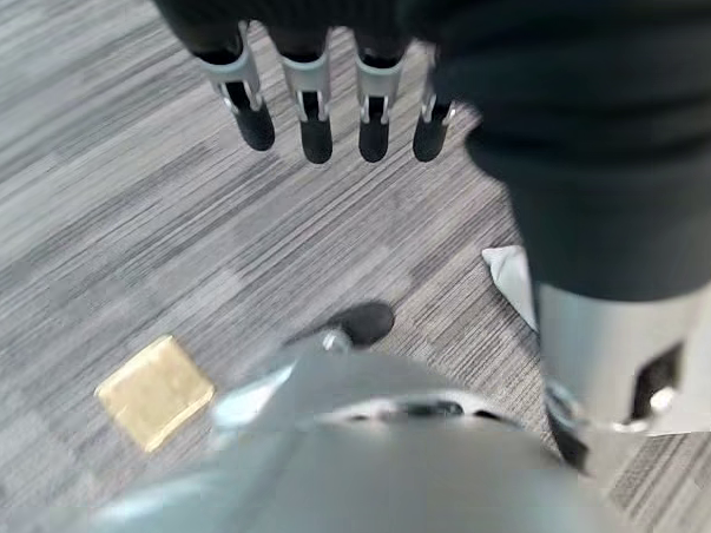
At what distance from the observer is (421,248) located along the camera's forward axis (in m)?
0.646

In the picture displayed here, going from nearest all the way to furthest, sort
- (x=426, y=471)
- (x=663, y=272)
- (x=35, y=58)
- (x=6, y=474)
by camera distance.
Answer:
(x=663, y=272) → (x=426, y=471) → (x=6, y=474) → (x=35, y=58)

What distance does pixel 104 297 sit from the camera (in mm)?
587

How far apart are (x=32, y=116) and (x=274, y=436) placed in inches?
31.54

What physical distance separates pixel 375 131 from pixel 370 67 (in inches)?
1.55

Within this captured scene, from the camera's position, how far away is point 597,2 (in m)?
0.047

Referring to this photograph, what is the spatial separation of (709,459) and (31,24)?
1424 millimetres

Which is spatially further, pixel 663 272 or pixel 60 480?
pixel 60 480

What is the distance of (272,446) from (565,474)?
0.076 m

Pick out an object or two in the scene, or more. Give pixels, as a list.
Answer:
- small gold square (155, 389)

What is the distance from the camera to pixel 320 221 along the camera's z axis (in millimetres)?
640

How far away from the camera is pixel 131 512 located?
97 millimetres

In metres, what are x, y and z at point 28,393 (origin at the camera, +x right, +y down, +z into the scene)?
(-0.487, 0.190, 0.548)

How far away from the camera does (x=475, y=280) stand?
2.102ft

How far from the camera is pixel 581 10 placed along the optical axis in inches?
1.88

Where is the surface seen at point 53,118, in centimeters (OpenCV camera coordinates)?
(-51.0, -24.9, 64.1)

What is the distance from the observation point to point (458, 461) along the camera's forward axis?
8.9 centimetres

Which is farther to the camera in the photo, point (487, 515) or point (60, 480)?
point (60, 480)
